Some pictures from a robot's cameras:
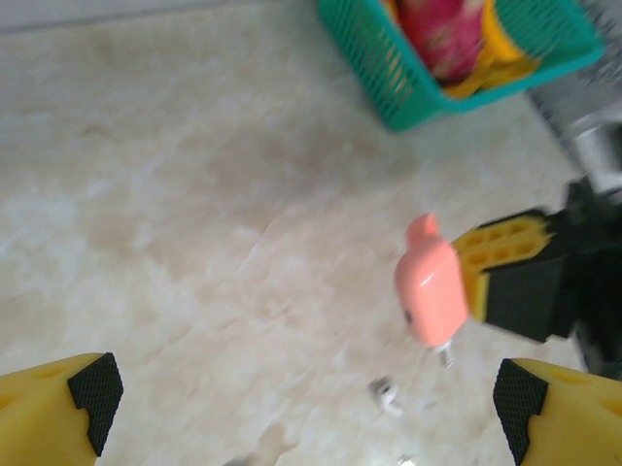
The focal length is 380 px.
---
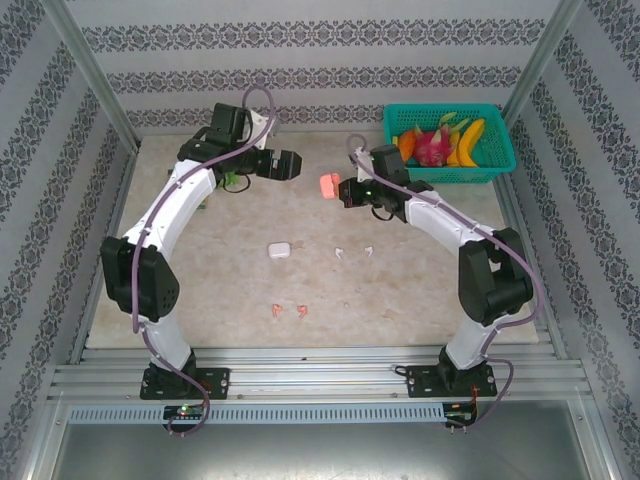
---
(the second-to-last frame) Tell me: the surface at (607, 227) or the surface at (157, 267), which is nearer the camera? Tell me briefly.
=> The surface at (607, 227) is the nearer one.
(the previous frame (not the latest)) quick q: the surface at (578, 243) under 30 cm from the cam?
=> Yes
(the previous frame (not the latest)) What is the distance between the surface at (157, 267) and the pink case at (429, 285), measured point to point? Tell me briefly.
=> Somewhere around 23.0 cm.
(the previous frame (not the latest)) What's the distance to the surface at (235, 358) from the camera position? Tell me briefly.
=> 32.0 cm, roughly.
